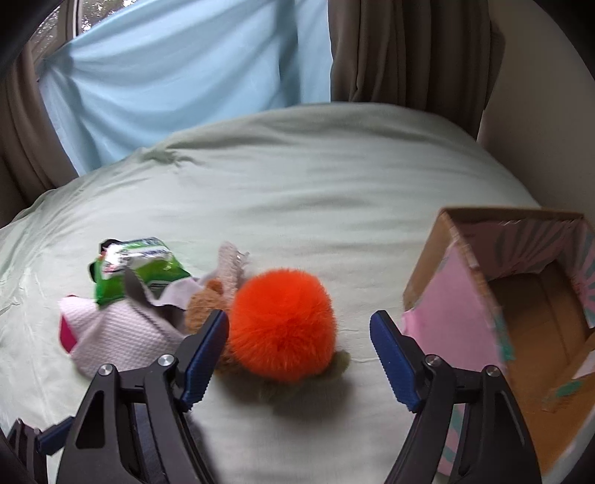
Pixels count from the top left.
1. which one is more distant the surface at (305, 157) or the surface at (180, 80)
surface at (180, 80)
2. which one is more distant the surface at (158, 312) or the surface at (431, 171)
surface at (431, 171)
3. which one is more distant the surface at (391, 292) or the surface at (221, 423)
surface at (391, 292)
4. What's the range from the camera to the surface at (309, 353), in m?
0.111
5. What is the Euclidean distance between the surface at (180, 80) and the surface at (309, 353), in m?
0.853
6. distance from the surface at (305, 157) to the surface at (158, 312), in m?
0.300
